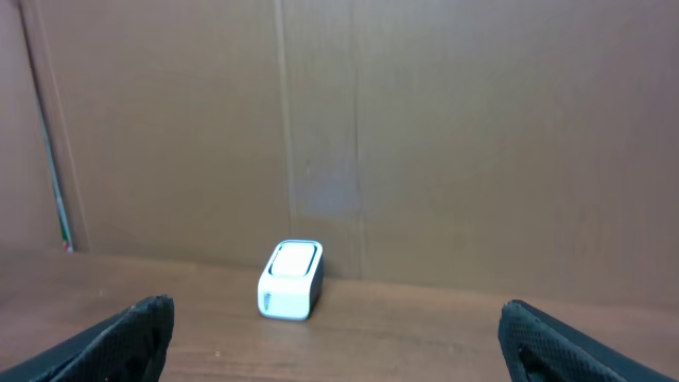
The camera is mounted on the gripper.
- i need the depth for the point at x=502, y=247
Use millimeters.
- About 603 millimeters
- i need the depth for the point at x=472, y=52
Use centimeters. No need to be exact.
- About 56 centimeters
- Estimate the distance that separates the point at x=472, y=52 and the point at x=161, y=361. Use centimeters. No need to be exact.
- About 60 centimeters
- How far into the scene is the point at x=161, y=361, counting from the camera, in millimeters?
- About 91 millimeters
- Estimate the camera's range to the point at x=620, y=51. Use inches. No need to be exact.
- About 20 inches
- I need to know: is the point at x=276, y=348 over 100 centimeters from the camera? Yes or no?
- No
